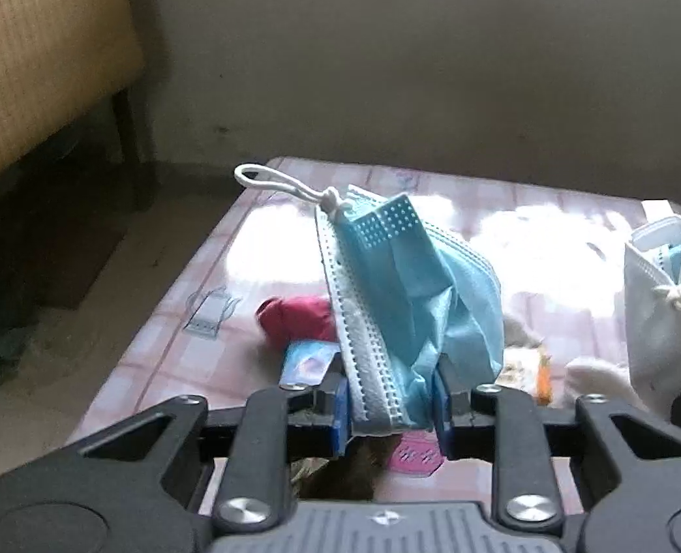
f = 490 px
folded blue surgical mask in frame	True.
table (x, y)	(588,227)
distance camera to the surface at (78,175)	135 centimeters.
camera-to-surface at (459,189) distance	61 centimeters.
